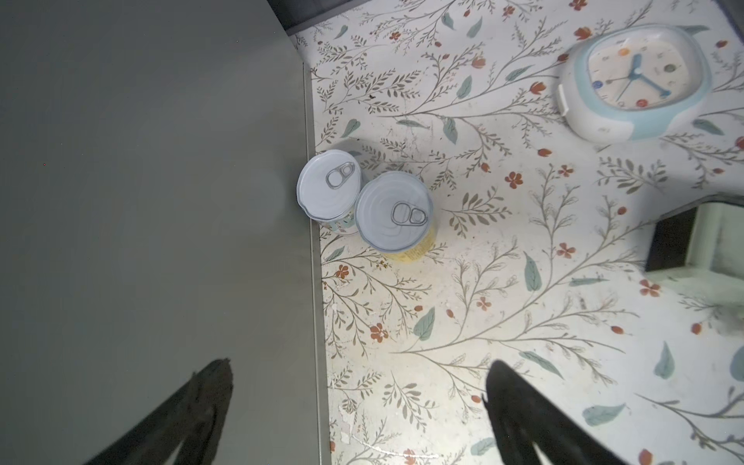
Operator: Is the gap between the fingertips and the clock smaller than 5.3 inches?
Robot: no
